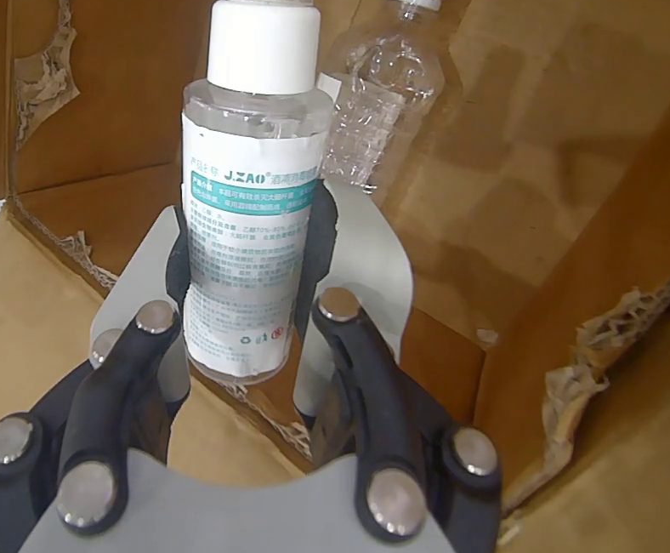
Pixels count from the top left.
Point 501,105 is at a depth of 24 centimetres.
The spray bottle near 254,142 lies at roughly 9 centimetres from the camera.
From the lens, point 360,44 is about 21 centimetres away.
